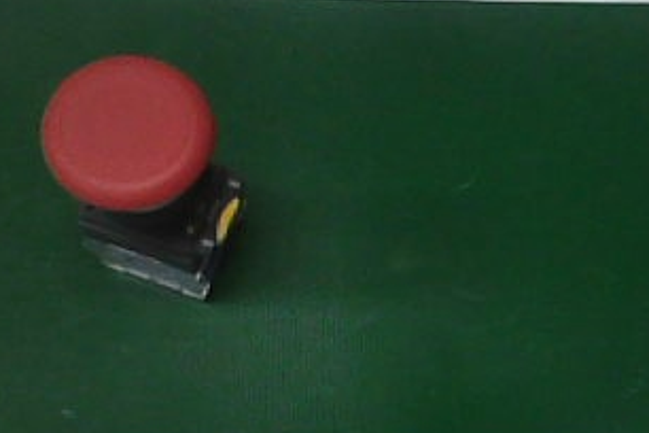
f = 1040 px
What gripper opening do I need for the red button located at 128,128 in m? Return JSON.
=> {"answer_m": 0.038}
